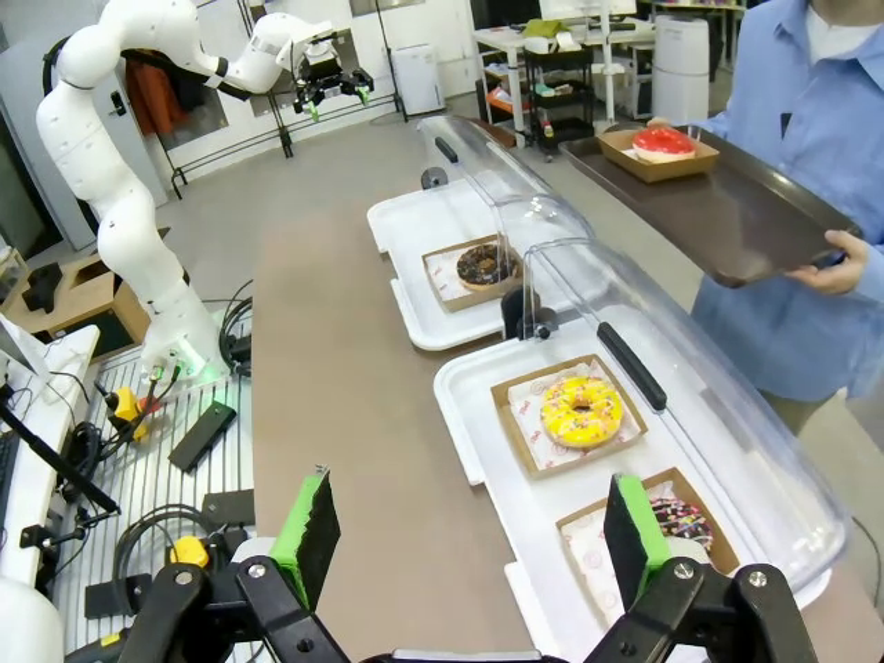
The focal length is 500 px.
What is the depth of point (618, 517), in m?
0.121
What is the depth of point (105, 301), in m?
2.089
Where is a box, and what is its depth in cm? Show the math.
Position in the image: (572, 456)
Edges: (507, 436), (627, 393)
Span in pixels = √((627 − 507)² + (436 − 393)²) = 127 px
Physical span ≈ 14.7 cm
Distance from the camera = focal length × physical span / span in pixels = 500 × 14.7 / 127 = 57.9 cm
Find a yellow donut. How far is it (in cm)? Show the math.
Position in the image: (582, 413)
Edges: (542, 412), (622, 412)
Span in pixels = 622 − 542 = 80 px
Physical span ≈ 9.1 cm
Distance from the camera = focal length × physical span / span in pixels = 500 × 9.1 / 80 = 56.9 cm
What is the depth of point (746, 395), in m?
0.361
